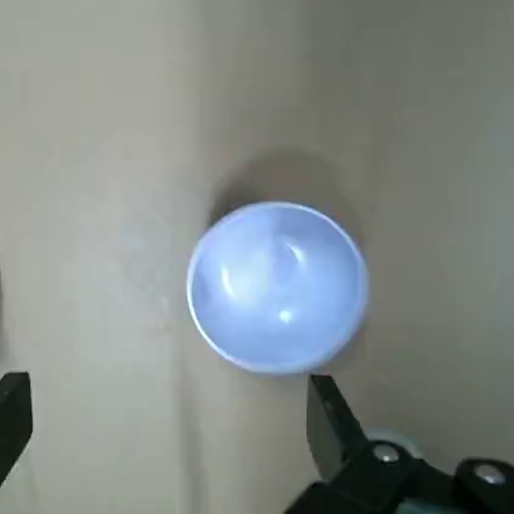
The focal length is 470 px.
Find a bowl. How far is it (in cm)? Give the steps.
Location: (277, 277)
Edges: (187, 288), (367, 288)
Size in pixels = 367 − 187 = 180 px
Physical size ≈ 13.9 cm
Depth = focal length × physical size ÷ size in pixels = 470 × 13.9 ÷ 180 = 36.3 cm
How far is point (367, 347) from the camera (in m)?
0.42
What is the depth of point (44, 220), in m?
0.42
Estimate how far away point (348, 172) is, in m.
0.39
